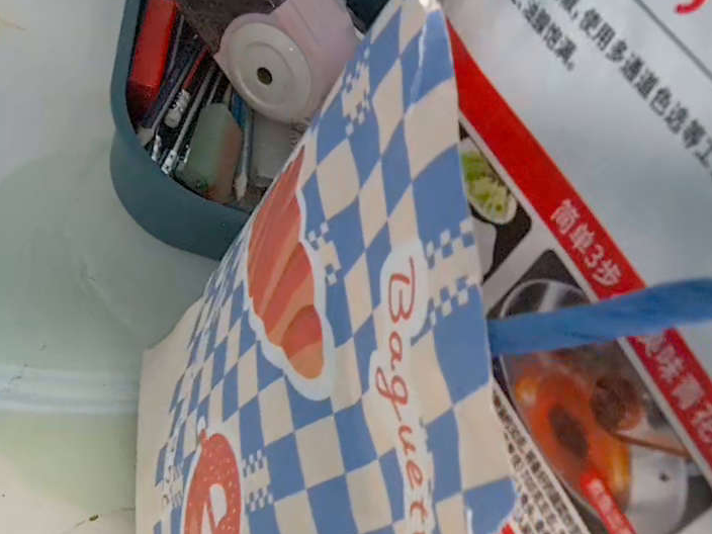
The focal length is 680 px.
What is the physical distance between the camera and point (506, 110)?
0.373ft

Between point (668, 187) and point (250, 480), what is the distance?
0.121 m

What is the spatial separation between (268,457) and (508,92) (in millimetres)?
95

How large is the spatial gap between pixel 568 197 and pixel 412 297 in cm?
2.9

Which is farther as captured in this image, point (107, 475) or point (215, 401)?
point (107, 475)

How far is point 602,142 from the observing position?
0.099 m

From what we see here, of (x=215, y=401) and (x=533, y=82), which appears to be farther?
(x=215, y=401)

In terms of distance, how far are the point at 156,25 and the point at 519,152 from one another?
1.051ft

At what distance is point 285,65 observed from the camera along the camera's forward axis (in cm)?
37.2

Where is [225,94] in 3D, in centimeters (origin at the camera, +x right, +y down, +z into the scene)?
(-6.6, -8.6, 39.6)

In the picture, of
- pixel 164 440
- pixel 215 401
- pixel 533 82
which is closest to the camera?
pixel 533 82

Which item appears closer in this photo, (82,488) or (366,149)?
(366,149)

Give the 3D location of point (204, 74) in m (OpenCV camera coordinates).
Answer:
(-0.076, -0.095, 0.394)

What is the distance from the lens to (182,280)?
37.4 centimetres

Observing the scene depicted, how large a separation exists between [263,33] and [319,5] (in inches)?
1.37

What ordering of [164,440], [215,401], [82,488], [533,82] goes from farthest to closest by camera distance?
[82,488], [164,440], [215,401], [533,82]

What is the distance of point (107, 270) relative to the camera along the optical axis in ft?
1.183

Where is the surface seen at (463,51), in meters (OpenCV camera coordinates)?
(0.020, -0.036, 0.123)

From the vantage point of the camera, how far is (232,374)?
187mm

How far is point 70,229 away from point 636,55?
1.043 ft

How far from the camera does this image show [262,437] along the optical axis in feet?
0.541

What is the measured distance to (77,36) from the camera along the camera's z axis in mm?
409

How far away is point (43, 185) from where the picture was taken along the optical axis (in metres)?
0.365
